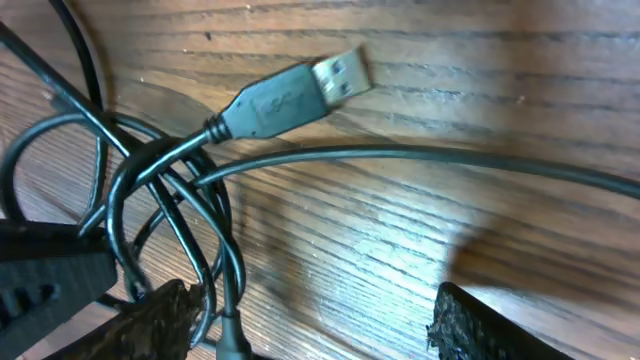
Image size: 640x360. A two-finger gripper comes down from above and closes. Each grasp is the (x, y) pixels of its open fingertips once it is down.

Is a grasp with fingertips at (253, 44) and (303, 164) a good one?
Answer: Yes

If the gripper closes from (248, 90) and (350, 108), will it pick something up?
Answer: No

